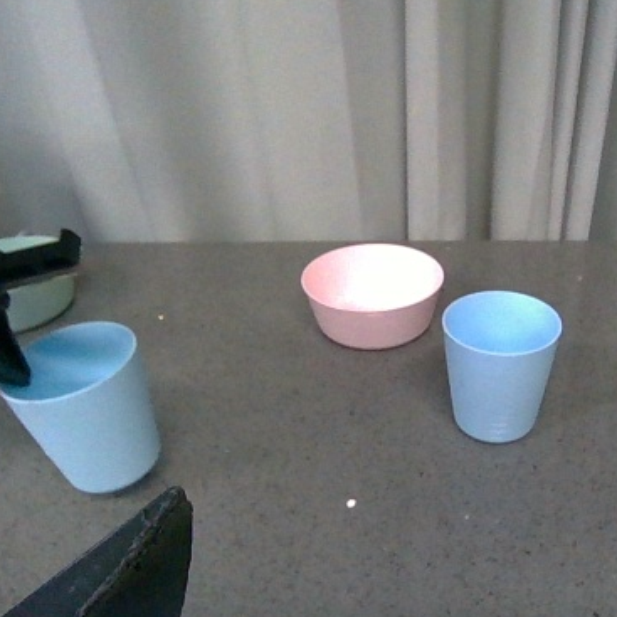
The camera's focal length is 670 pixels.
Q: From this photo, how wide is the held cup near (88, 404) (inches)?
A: The held cup near (88, 404): about 2.9 inches.
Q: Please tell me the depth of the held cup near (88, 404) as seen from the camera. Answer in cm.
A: The depth is 35.7 centimeters.
